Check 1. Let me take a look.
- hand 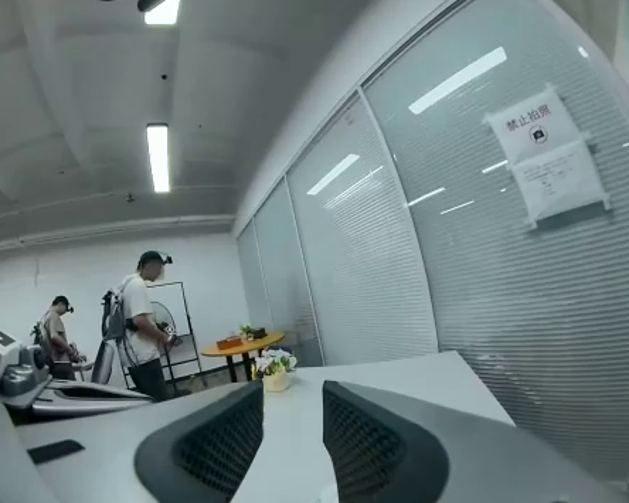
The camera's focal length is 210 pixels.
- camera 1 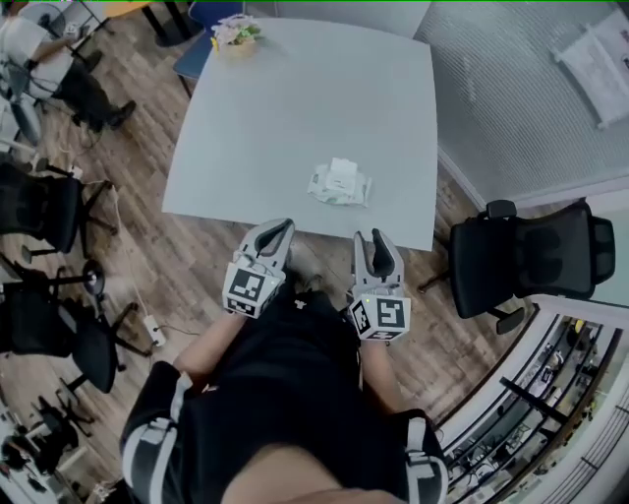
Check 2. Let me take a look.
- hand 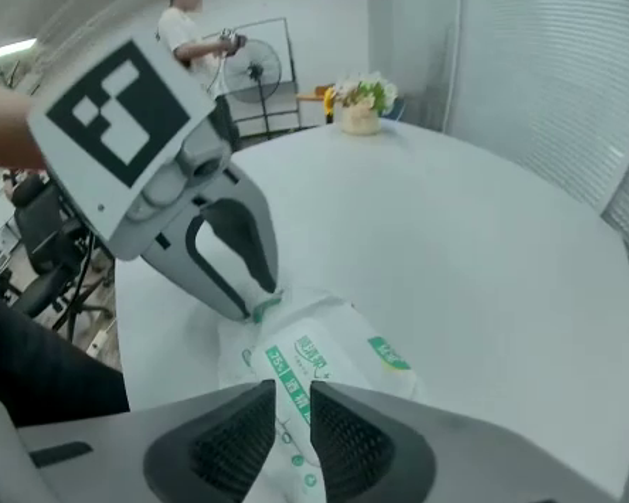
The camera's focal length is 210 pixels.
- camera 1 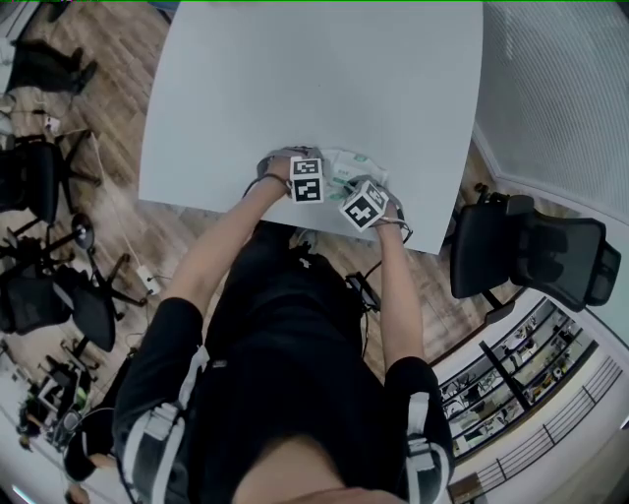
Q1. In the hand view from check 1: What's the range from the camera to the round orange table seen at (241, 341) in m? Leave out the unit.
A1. 2.30

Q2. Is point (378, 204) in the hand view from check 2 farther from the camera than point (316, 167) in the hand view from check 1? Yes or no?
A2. no

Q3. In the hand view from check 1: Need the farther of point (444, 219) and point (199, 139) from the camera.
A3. point (199, 139)

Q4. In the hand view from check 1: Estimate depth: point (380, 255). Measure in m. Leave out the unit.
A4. 1.35

